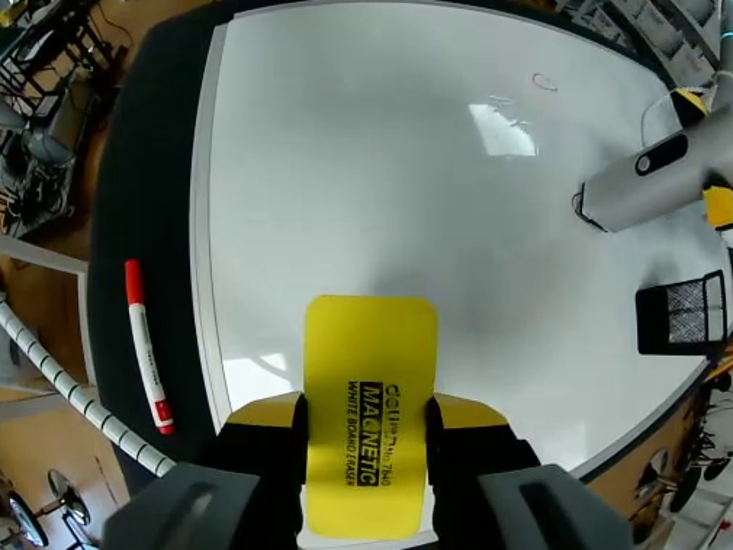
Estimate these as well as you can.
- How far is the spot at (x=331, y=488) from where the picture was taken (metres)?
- Estimated at 0.102 metres.
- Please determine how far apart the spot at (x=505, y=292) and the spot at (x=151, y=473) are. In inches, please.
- Close to 13.7 inches.
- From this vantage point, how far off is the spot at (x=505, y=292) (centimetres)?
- I'd say 22.2 centimetres.
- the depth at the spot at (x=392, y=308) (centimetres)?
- It's roughly 11.6 centimetres from the lens.
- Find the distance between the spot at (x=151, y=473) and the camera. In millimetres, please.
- That's 180 millimetres.
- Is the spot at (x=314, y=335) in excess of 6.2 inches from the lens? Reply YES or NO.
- NO
